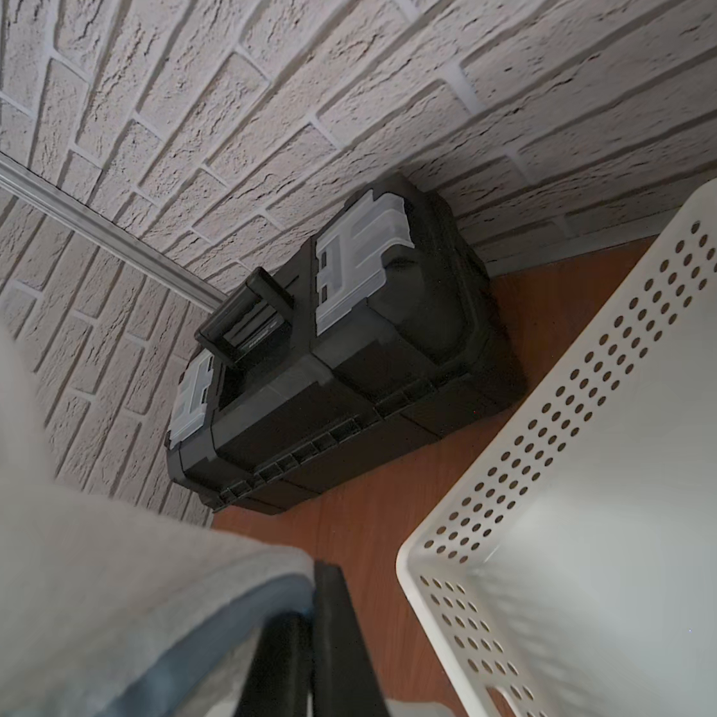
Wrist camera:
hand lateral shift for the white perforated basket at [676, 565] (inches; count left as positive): -9.1
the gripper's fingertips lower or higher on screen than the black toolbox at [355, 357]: lower
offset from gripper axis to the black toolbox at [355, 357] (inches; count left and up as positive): [-1.4, -3.1]
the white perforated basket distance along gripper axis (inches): 5.0
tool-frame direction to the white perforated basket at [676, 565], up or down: down
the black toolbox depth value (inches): 14.1
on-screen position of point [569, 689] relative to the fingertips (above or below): below
